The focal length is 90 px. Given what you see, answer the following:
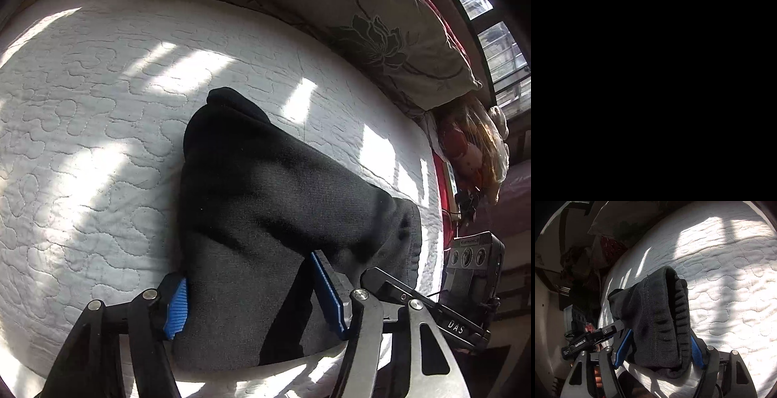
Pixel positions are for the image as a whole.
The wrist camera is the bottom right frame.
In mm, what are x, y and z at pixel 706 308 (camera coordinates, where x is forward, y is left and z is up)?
(101, -58, -4)

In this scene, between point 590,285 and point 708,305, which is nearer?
point 708,305

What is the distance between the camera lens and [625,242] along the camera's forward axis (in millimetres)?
381

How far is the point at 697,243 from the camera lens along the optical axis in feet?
0.39

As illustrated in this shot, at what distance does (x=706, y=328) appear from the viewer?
9.7 cm

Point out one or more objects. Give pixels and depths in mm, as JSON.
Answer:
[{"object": "pants", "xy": [660, 322], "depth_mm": 93}]

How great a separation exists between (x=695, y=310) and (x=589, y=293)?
86.8cm

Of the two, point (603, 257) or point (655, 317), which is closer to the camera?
point (655, 317)

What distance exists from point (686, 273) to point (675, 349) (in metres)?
0.11

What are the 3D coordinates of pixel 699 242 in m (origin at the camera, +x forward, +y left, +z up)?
(0.117, -0.068, 0.103)

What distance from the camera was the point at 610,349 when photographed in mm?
71

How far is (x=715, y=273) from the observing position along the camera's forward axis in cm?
9.7

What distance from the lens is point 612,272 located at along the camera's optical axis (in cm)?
55.3

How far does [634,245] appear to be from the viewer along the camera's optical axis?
0.38m

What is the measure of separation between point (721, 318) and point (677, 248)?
0.464ft

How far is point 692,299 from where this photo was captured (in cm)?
11.7

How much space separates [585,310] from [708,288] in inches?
29.37

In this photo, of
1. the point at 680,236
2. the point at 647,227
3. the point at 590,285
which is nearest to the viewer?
the point at 680,236
